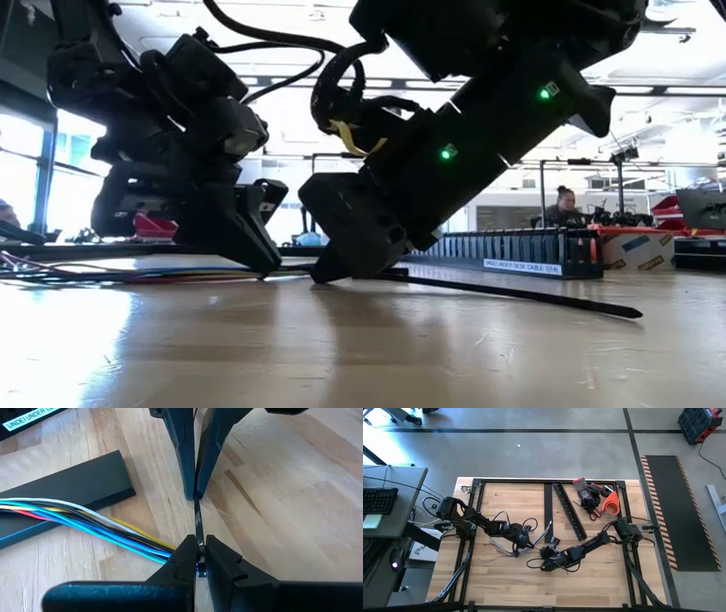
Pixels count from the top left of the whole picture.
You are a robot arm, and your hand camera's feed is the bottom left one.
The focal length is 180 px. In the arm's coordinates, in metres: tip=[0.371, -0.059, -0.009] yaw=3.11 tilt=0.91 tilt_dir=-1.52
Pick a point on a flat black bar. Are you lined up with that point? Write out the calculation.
Flat black bar: pixel (68, 482)
Where the gripper would land if lowered vertically: (200, 548)
Gap right in the picture ≈ -0.104 m
Gap up in the picture ≈ 0.057 m
Picture right, in the arm's axes = (cos(yaw), sin(yaw)) = (cos(3.11), sin(3.11)) = (-1.000, 0.032)
Picture up, in the arm's axes = (-sin(yaw), cos(yaw)) = (-0.032, -1.000)
Move = gap right · picture right + gap up · picture up = -0.104 · (-1.000, 0.032) + 0.057 · (-0.032, -1.000) = (0.102, -0.060) m
Target = tip + move = (0.371, -0.059) + (0.102, -0.060) = (0.473, -0.119) m
Distance to move = √(0.102² + (-0.060)²) = 0.118 m
Lined up (within 0.02 m)? 0.118 ≥ 0.02, so no
